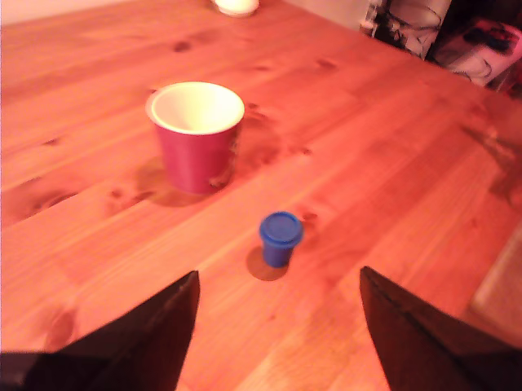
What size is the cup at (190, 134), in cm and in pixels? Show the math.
Physical size ~ 10.6 cm
Edges: (180, 189), (200, 81)
Size in pixels = sqrt((200 - 180)**2 + (189 - 81)**2) = 110 px
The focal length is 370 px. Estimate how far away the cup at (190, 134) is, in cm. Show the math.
Depth = focal length * physical size / size in pixels = 370 * 10.6 / 110 = 35.7 cm
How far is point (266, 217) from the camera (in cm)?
29.8
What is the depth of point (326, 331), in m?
0.28
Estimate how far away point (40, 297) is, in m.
0.28
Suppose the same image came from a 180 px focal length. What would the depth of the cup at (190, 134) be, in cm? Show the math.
Depth = focal length * physical size / size in pixels = 180 * 10.6 / 110 = 17.3 cm
